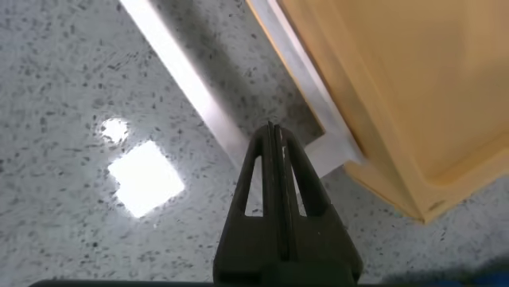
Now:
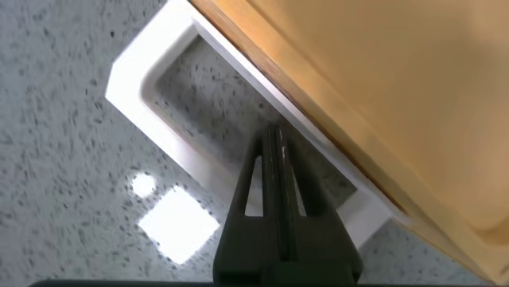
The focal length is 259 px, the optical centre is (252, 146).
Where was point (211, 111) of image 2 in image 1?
[204, 28]
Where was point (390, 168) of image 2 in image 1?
[362, 89]
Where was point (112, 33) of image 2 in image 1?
out of view
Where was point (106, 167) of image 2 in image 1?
[83, 59]
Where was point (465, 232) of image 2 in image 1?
[412, 167]
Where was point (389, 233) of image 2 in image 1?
[345, 190]
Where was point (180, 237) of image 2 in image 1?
[146, 148]
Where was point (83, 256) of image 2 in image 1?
[42, 145]
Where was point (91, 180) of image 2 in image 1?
[64, 69]
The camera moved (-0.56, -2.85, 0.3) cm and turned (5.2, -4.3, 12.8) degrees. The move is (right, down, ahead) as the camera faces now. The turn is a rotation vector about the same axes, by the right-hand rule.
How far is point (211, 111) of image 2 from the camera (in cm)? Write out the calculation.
Match in image 1: (204, 28)
Lens distortion: small
Corrected for the turn = (204, 28) rotated by (-5.2, 4.3, -12.8) degrees = (204, 67)
Parallax in y = 67 − 111 = -44 px
Pixels from centre = 67 − 146 = -79 px
Depth = (focal length × move down − pixels from centre × move ahead) ÷ parallax = (259 × (-2.85) − (-79) × 0.3) ÷ (-44) = (-738.15 − (-23.7)) ÷ (-44) = -714.45 ÷ (-44) = 16.2 cm
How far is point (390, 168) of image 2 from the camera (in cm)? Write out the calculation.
Match in image 1: (362, 89)
Lens distortion: small
Corrected for the turn = (362, 89) rotated by (-5.2, 4.3, -12.8) degrees = (370, 86)
Parallax in y = 86 − 168 = -82 px
Pixels from centre = 86 − 146 = -60 px
Depth = (focal length × move down − pixels from centre × move ahead) ÷ parallax = (259 × (-2.85) − (-60) × 0.3) ÷ (-82) = (-738.15 − (-18)) ÷ (-82) = -720.15 ÷ (-82) = 8.8 cm
